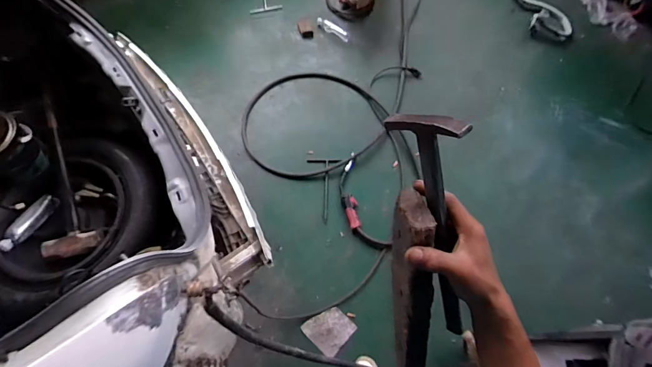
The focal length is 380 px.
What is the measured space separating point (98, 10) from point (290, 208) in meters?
1.624

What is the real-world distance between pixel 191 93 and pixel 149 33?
54.0 cm

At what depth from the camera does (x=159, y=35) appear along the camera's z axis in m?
2.129

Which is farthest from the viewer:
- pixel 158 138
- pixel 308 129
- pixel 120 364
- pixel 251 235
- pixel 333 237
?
pixel 308 129

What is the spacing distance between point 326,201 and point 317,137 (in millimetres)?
302

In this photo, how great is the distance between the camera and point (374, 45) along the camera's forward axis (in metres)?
2.012

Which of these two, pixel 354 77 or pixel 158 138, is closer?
pixel 158 138

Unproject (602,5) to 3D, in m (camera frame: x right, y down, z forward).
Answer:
(1.551, -1.001, 2.126)

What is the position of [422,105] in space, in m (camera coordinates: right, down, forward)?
(0.468, -0.377, 1.836)

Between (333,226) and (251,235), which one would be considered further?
(333,226)

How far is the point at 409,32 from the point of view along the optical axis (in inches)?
79.87

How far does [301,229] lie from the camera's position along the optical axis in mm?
1621

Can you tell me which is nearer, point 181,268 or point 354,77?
point 181,268

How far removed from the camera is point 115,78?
106.6cm

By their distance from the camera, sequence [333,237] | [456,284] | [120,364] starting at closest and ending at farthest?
1. [456,284]
2. [120,364]
3. [333,237]

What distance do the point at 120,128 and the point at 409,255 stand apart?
1224mm

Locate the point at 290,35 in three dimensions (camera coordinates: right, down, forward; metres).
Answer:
(-0.192, -0.806, 2.057)

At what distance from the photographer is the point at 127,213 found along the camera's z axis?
3.691 ft

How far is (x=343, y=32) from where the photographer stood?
199.8 centimetres

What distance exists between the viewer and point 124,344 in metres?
0.504

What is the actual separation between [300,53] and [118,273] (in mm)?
1698

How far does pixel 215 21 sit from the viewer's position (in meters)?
2.188

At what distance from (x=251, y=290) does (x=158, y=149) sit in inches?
30.20
